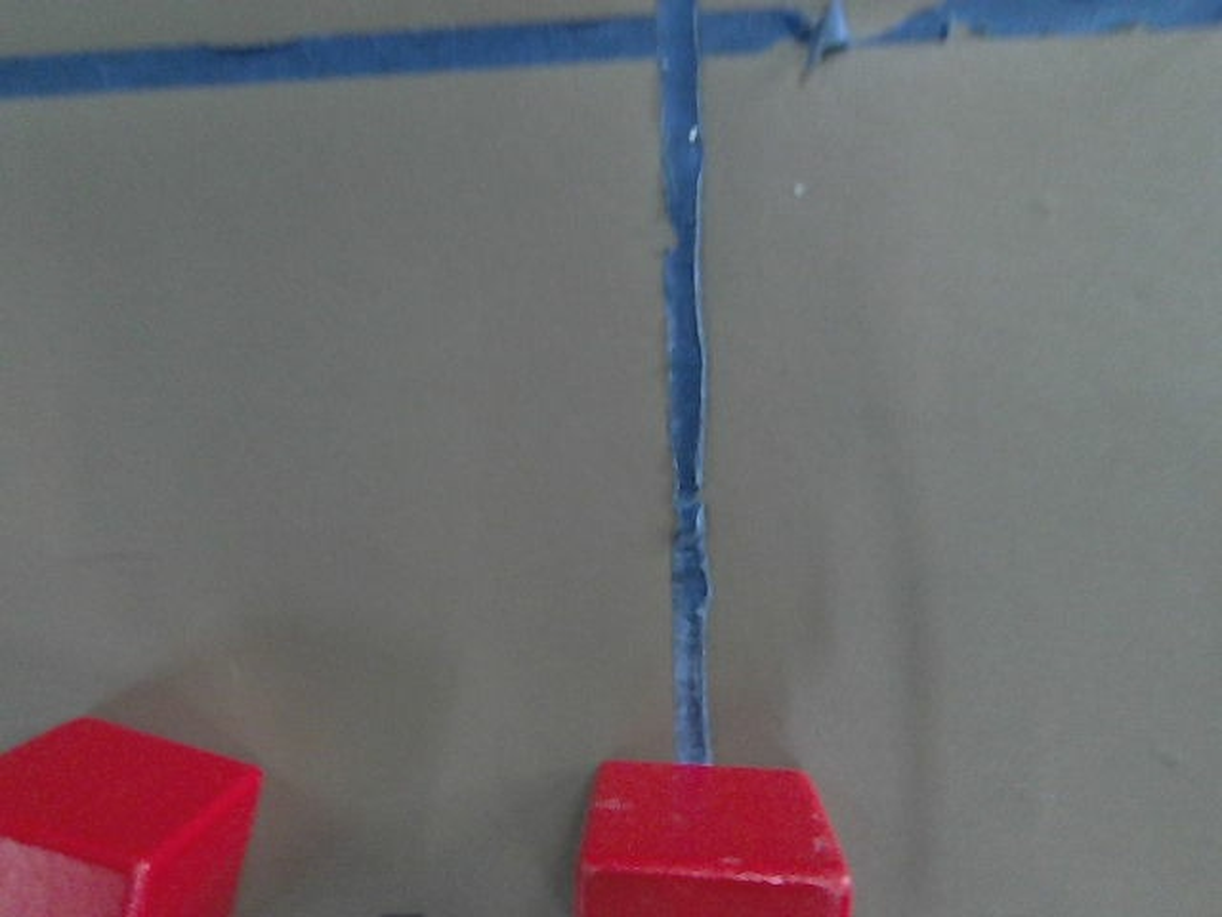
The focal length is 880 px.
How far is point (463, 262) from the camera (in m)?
0.206
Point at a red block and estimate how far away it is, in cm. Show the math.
Pixel: (684, 839)
Edge pixels: (585, 839), (835, 839)
Span in pixels = 835 - 585 = 250 px
True span ≈ 5.0 cm
Distance = focal length × true span / span in pixels = 880 × 5.0 / 250 = 17.6 cm
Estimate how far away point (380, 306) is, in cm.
20.7
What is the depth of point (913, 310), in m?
0.200
